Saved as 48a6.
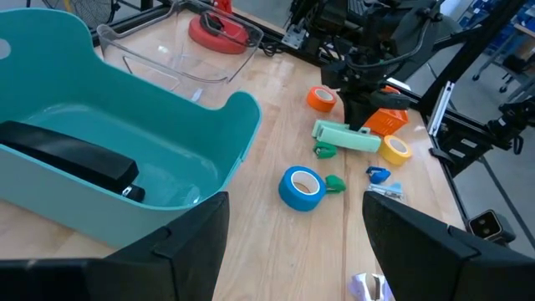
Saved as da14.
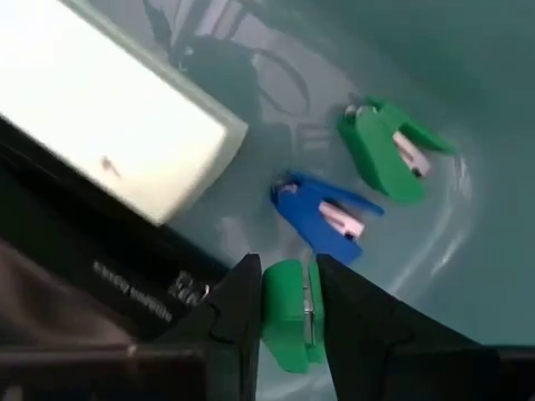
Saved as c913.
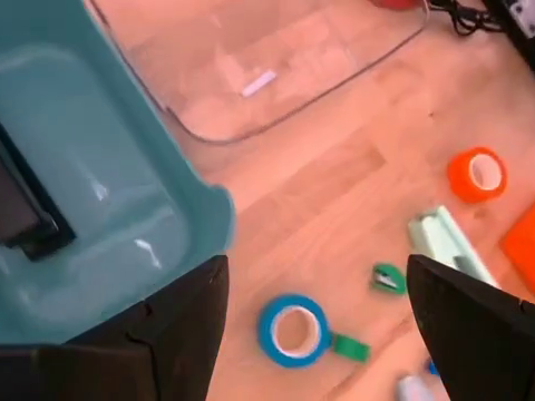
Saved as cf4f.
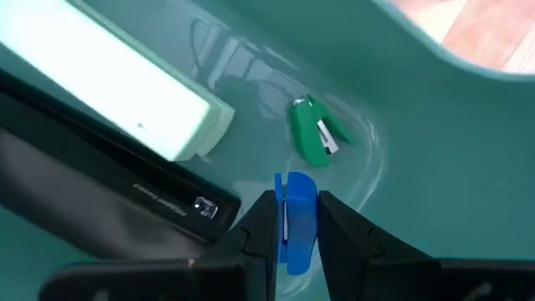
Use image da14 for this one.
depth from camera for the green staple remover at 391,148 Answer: The green staple remover at 391,148 sits about 0.127 m away.
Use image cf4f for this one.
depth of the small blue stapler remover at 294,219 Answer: I'd say 0.095 m.
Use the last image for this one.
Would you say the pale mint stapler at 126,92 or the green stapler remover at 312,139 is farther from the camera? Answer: The green stapler remover is more distant.
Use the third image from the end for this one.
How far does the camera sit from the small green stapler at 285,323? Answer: 0.088 m.
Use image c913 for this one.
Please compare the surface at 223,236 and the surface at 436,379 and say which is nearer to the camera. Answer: The surface at 223,236, by the look of it.
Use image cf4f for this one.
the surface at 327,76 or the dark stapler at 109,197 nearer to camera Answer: The dark stapler at 109,197 is closer.
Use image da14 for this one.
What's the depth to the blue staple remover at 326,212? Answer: Its depth is about 0.129 m.
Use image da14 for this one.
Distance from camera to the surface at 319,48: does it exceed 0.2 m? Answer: No.
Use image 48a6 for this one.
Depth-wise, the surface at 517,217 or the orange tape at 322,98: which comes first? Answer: The orange tape at 322,98 is closest.
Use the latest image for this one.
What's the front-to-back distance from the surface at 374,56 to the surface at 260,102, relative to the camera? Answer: About 0.047 m further away.
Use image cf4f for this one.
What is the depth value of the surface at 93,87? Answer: 0.101 m or so.
